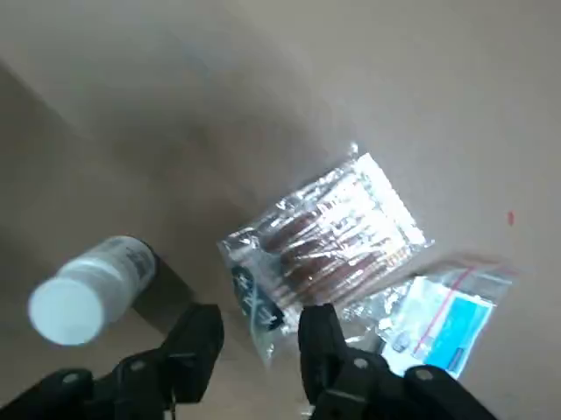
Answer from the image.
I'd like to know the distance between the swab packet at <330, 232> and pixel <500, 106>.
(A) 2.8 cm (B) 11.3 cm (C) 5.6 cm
(B) 11.3 cm
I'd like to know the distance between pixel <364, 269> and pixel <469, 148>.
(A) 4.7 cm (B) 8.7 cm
(B) 8.7 cm
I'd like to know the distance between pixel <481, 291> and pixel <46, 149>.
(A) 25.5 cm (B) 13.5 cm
(A) 25.5 cm
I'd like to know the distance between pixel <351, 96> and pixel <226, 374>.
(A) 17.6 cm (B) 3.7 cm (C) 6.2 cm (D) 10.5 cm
(A) 17.6 cm
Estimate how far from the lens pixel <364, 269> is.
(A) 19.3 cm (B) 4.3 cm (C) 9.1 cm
(A) 19.3 cm
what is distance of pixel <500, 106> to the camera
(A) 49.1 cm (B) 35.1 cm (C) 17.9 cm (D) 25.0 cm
(C) 17.9 cm
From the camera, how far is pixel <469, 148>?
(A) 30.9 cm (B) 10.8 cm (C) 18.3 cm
(C) 18.3 cm
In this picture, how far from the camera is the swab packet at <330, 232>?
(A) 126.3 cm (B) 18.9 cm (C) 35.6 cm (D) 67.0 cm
(B) 18.9 cm
